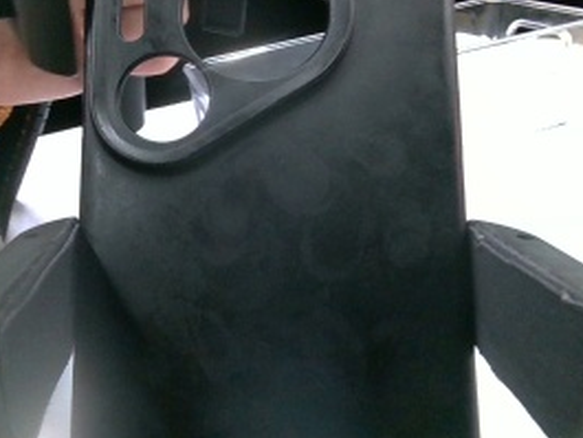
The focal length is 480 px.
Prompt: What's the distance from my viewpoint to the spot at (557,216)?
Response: 273 millimeters

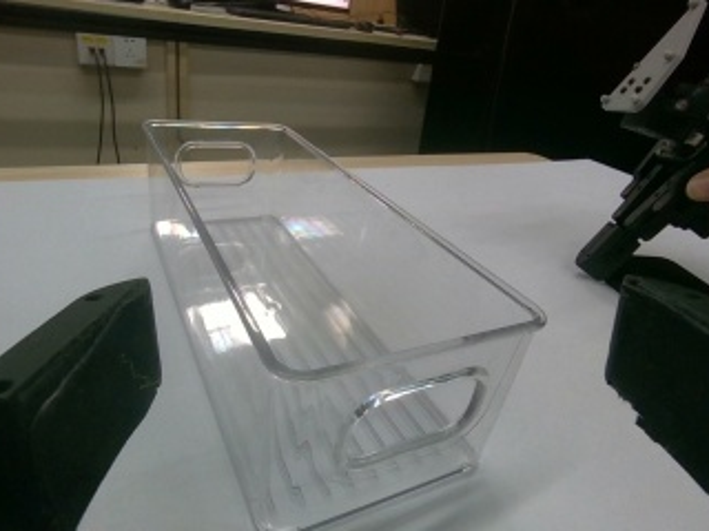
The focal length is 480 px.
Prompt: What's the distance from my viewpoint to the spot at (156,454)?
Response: 188 millimeters

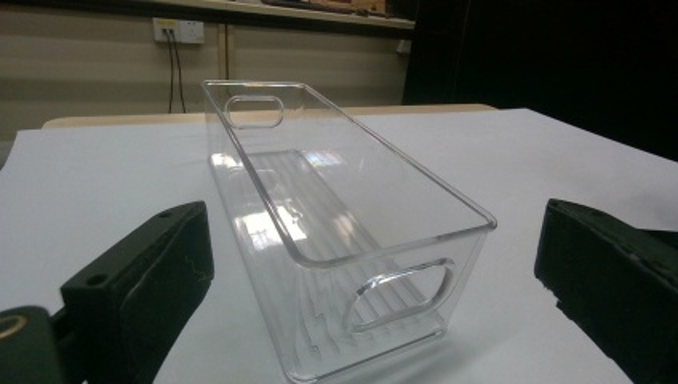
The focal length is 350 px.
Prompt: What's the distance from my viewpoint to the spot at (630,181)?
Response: 438 millimeters

